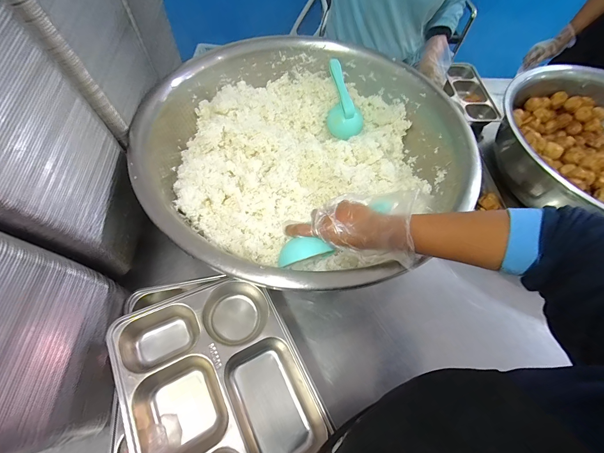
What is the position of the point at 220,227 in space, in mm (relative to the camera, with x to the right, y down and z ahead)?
(-149, 2, 501)

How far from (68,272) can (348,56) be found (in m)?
0.773

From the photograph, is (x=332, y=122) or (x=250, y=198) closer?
(x=250, y=198)

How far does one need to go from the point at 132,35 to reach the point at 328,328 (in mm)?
701

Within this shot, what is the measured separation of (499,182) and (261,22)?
867 mm

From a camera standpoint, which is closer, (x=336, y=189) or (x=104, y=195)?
(x=104, y=195)

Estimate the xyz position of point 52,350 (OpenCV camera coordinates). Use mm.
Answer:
(-300, 149, 328)

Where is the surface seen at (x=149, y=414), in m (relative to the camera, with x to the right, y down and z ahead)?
(-0.194, 0.240, 0.350)

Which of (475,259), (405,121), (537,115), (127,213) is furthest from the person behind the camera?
(537,115)

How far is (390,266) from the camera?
1.346 feet

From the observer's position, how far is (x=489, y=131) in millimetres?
866

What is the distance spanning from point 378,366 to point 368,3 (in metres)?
0.921

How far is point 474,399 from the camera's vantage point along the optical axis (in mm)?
236

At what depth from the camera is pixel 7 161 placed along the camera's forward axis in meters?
0.295

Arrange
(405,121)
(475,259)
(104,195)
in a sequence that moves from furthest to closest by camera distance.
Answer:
1. (405,121)
2. (104,195)
3. (475,259)

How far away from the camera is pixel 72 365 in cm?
35.4

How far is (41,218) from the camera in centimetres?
33.8

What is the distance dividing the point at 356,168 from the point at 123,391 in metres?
0.545

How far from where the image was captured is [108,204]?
1.562 feet

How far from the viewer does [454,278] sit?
590 millimetres

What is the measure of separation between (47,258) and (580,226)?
610 millimetres

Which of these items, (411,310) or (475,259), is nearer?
(475,259)

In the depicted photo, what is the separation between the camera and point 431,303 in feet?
1.897
